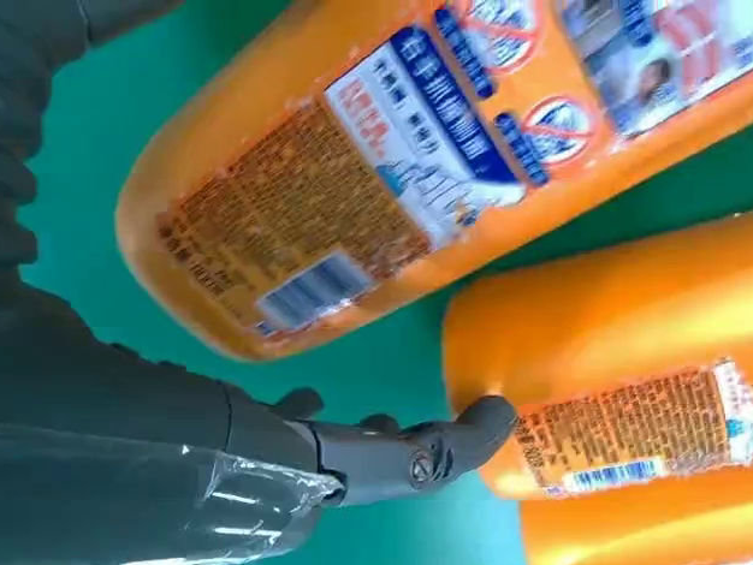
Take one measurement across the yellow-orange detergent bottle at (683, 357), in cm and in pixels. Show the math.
True size ~ 8.4 cm
Endpoints: (665, 235), (701, 472)
Size in pixels = sqrt((701 - 665)**2 + (472 - 235)**2) = 240 px
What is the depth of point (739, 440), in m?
0.168
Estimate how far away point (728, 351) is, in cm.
15.5
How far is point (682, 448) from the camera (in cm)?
17.3
